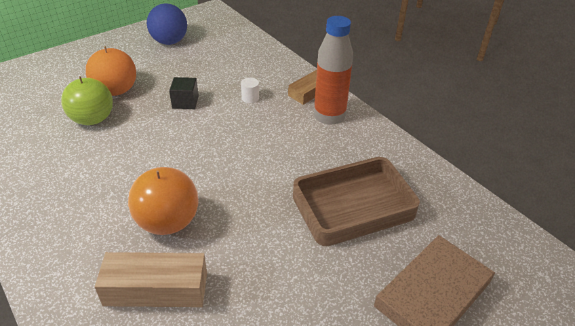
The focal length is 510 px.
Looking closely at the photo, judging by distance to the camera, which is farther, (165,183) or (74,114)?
(74,114)

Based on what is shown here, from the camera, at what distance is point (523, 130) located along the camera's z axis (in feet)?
6.344

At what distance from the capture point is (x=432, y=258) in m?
0.534

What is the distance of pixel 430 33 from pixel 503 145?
82.1cm

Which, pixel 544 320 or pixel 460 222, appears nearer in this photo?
pixel 544 320

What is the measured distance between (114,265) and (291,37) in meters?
2.030

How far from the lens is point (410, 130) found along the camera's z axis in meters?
1.920

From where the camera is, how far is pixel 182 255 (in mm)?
514

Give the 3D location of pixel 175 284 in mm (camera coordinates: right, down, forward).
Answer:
(-107, 116, 489)

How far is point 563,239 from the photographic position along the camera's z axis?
5.089 feet

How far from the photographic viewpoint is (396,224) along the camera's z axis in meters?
0.590

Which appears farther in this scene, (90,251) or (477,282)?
(90,251)

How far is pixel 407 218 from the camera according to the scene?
0.590 m

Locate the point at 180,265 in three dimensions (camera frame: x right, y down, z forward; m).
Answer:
(-0.105, 0.101, 0.504)

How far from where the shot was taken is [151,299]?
50.0 centimetres

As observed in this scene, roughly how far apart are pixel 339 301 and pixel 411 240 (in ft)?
0.384

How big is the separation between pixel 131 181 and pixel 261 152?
170 mm
